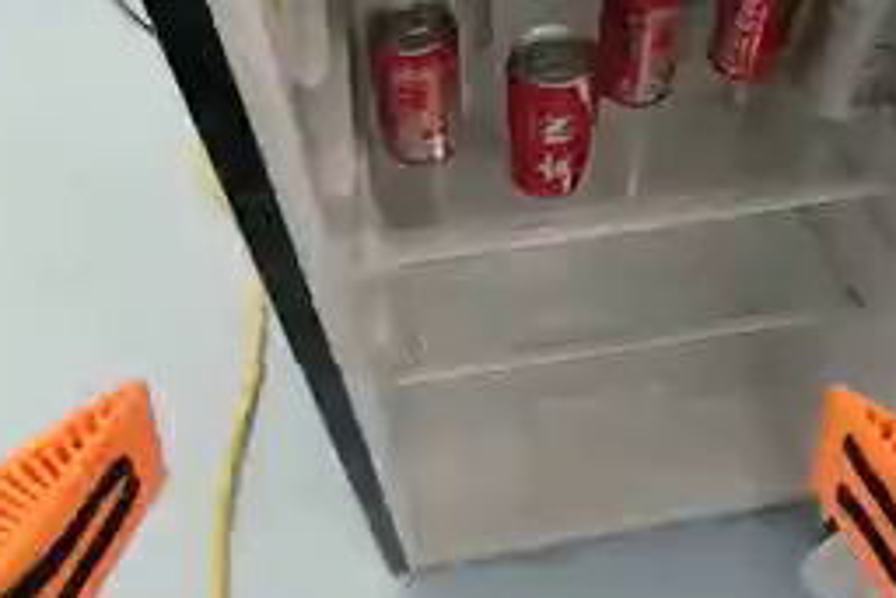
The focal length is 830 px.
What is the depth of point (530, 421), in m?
0.86
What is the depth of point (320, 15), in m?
0.41
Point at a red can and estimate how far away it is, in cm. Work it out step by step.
Location: (551, 64)
Edges: (551, 26), (551, 194)
Size in the image = 194 - 26 = 168 px
Actual size ~ 10.7 cm
Depth = focal length * actual size / size in the image = 830 * 10.7 / 168 = 52.9 cm
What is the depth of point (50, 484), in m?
0.14
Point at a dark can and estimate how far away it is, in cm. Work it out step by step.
Location: (411, 36)
Edges: (410, 1), (421, 161)
Size in the image = sqrt((421 - 410)**2 + (161 - 1)**2) = 160 px
Actual size ~ 10.5 cm
Depth = focal length * actual size / size in the image = 830 * 10.5 / 160 = 54.5 cm
